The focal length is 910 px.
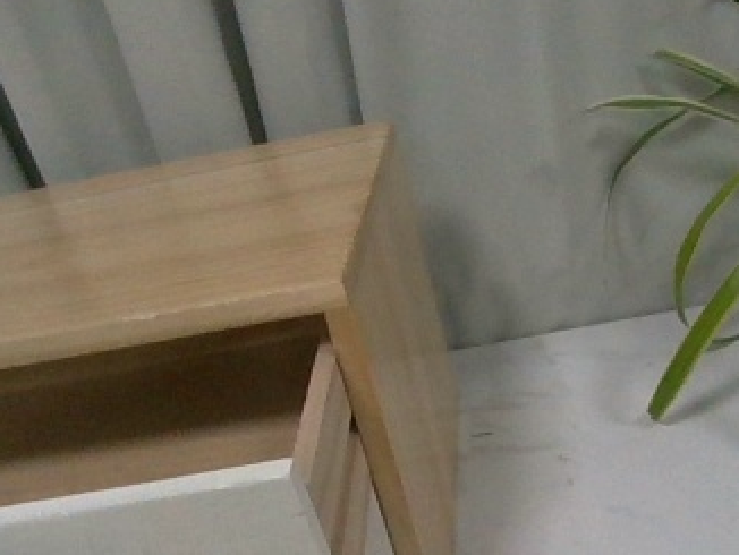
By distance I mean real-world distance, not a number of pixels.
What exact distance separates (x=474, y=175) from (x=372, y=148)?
13.9 centimetres

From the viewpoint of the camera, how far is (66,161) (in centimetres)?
63.8

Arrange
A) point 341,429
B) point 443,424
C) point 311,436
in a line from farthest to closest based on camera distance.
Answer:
1. point 443,424
2. point 341,429
3. point 311,436

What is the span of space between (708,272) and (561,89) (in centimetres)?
17.8

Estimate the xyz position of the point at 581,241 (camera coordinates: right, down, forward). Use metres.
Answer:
(0.155, -0.026, 0.655)

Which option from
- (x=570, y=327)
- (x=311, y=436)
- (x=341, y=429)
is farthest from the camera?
(x=570, y=327)

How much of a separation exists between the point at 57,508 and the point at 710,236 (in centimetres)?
50.9

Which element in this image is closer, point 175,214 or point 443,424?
point 175,214

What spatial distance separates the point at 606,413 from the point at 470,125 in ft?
0.704

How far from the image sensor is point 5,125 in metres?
0.650

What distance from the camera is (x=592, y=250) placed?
0.658m

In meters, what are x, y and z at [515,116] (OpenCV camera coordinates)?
(0.100, -0.108, 0.619)

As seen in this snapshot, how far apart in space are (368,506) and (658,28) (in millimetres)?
388

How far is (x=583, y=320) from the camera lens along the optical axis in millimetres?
690

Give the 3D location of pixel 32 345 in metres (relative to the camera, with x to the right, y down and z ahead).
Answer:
(-0.130, 0.028, 0.367)

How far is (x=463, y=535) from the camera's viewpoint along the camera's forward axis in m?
0.506

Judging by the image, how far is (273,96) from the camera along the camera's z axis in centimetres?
61.3

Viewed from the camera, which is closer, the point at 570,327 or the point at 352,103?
the point at 352,103

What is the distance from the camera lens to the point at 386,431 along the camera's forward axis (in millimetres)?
366

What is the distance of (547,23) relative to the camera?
59.1cm

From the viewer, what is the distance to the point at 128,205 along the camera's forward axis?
532 millimetres

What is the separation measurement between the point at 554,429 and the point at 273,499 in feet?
1.164

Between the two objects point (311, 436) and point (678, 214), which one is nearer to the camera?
point (311, 436)
